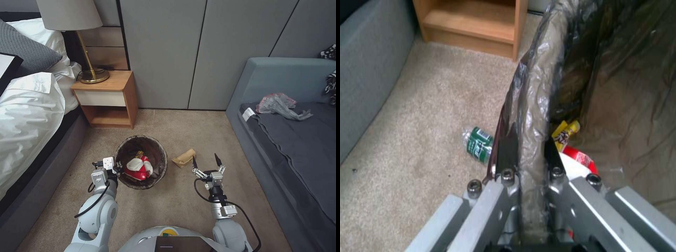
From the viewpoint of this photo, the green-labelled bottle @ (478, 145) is 48.8 cm away.
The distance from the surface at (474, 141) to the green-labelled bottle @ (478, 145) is 1.6 cm.
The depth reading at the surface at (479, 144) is 48.8 cm.
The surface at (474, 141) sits 49.1 cm from the camera.
